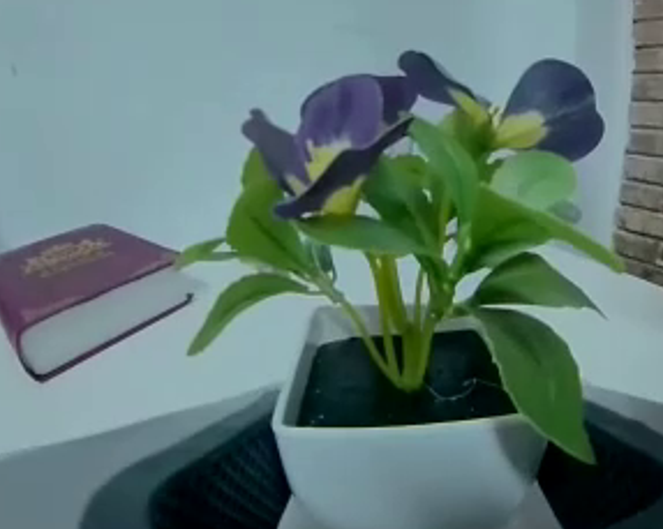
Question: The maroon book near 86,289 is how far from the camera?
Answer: It's 26.2cm away.

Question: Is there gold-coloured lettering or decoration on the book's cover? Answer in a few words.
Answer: Yes, there is.

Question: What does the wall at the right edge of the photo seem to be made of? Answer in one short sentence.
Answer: It seems to be made of brick.

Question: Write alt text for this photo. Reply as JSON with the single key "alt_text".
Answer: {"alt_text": "A plant with purple and yellow flowers in a white square pot, with a thick maroon book lying on a white surface to the left."}

